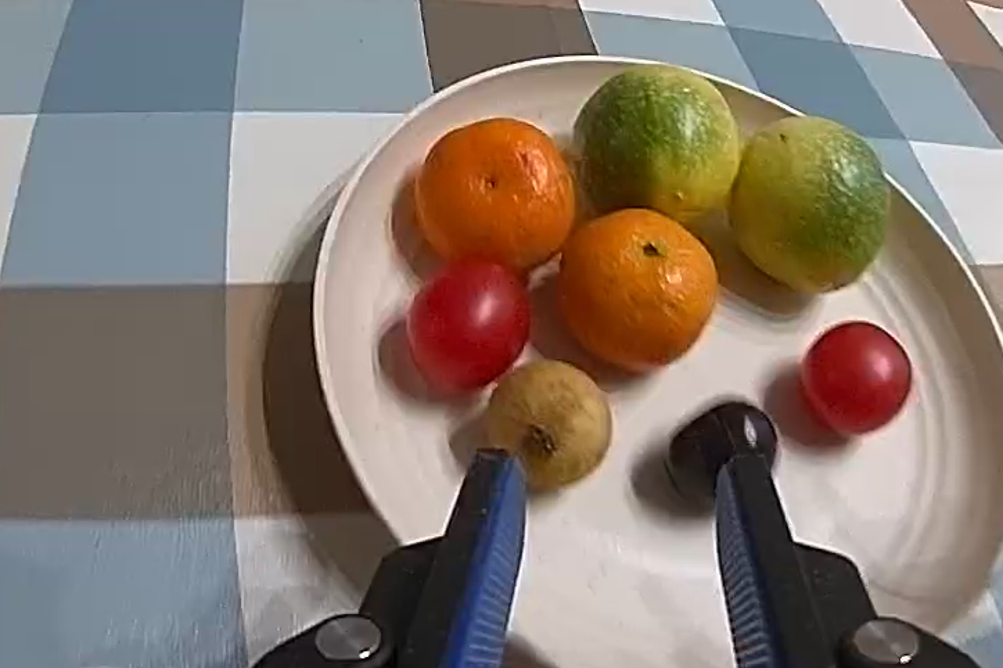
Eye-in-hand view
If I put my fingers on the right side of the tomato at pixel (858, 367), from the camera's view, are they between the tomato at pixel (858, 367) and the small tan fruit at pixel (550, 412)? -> no
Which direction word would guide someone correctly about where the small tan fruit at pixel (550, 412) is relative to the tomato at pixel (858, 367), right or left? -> left
